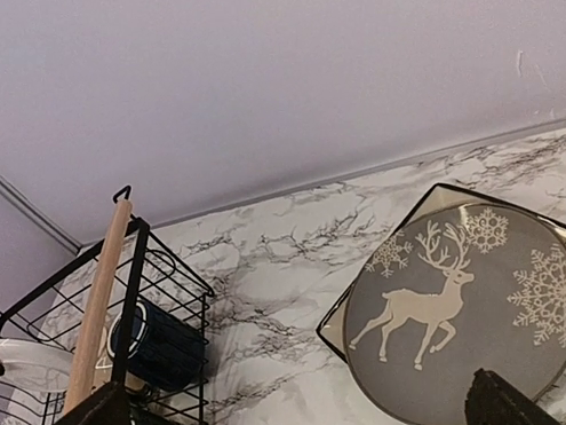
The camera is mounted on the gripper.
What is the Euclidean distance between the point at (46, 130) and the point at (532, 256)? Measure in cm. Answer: 77.2
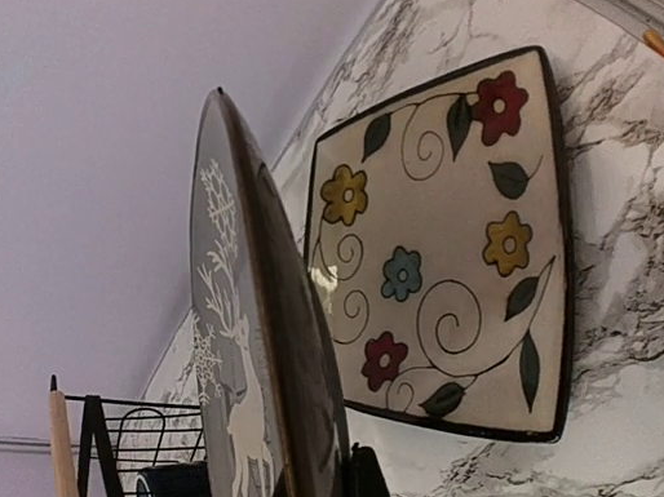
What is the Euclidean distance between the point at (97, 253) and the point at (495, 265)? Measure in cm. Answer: 45.8
